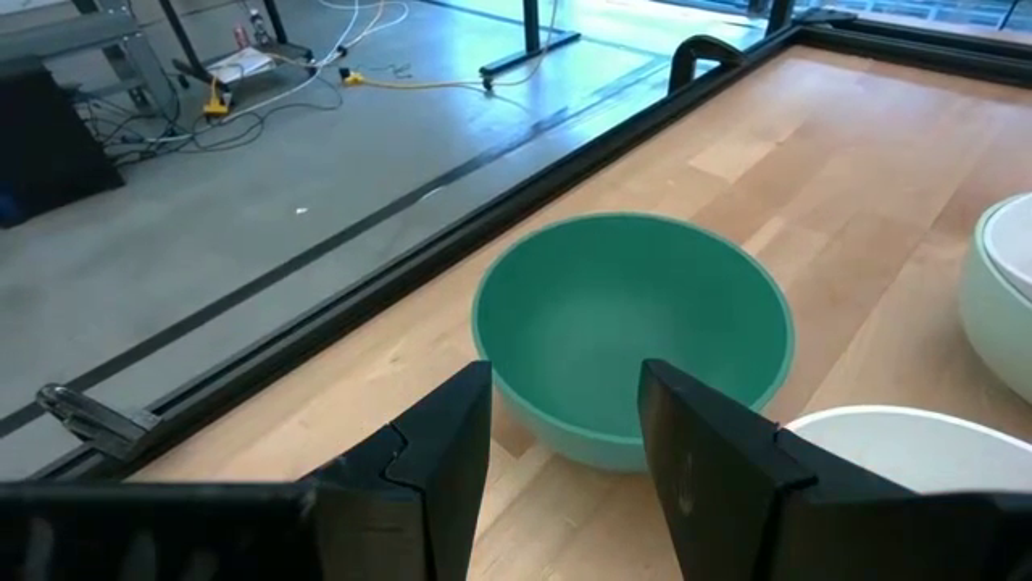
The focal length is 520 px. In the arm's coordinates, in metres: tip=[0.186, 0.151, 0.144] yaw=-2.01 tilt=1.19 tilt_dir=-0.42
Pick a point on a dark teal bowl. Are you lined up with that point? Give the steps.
Dark teal bowl: pixel (634, 330)
Where the gripper would land if it went straight down: below the image
Offset right in the image ≈ 0.052 m
Offset up in the image ≈ 0.155 m
Image right, in the arm's axes = (cos(yaw), sin(yaw)) = (cos(-2.01), sin(-2.01)) = (-0.425, -0.905)
Image up, in the arm's axes = (-sin(yaw), cos(yaw)) = (0.905, -0.425)
Move = offset right * image right + offset up * image up = 0.052 * (-0.425, -0.905) + 0.155 * (0.905, -0.425) = (0.118, -0.113) m
Target = tip + move = (0.186, 0.151) + (0.118, -0.113) = (0.304, 0.038) m
Distance to move = sqrt(0.118^2 + (-0.113)^2) = 0.163 m
Lined up (within 0.02 m)? 0.163 >= 0.02, so no
